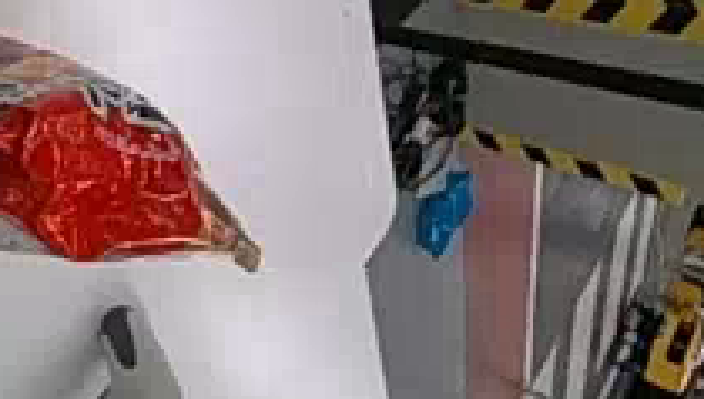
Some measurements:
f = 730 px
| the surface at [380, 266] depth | 2.76 m |
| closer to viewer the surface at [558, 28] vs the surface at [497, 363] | The surface at [558, 28] |
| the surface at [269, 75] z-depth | 0.55 m |
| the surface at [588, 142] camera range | 2.61 m |
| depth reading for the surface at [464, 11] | 2.59 m |
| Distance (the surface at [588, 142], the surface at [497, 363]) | 2.32 m |
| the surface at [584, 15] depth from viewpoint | 2.31 m |
